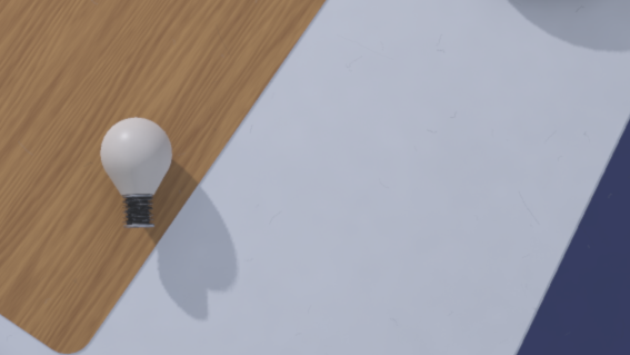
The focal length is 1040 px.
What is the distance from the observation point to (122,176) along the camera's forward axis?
1.717 ft

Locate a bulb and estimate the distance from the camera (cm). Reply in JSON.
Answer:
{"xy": [137, 165], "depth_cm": 52.0}

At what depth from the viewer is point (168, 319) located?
551mm

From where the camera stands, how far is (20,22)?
55.2cm

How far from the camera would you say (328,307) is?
0.564m

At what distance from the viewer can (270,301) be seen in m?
0.560

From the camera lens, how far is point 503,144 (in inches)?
23.03

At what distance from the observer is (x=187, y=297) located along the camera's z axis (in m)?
0.554

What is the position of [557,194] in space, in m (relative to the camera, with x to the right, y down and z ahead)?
(0.135, 0.009, 0.587)

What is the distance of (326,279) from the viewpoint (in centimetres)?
56.5
